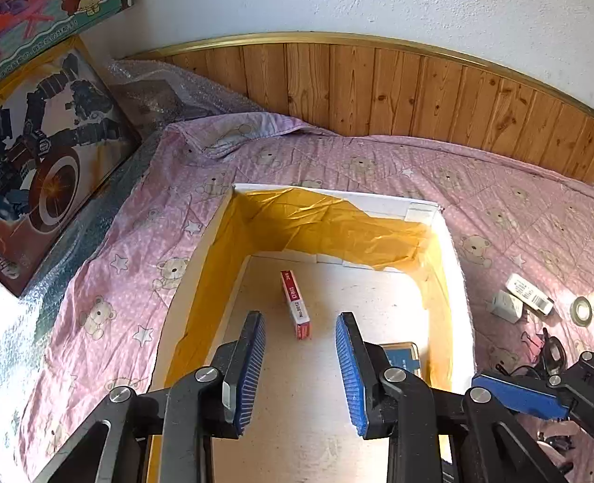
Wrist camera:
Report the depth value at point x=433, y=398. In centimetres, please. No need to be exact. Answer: around 7 cm
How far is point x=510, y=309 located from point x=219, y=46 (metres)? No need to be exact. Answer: around 0.71 m
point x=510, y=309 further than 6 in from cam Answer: yep
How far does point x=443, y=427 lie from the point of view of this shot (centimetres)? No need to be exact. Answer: around 6 cm
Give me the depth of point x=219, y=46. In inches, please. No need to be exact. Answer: around 20 in
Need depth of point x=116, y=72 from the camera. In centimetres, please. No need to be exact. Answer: around 45 cm
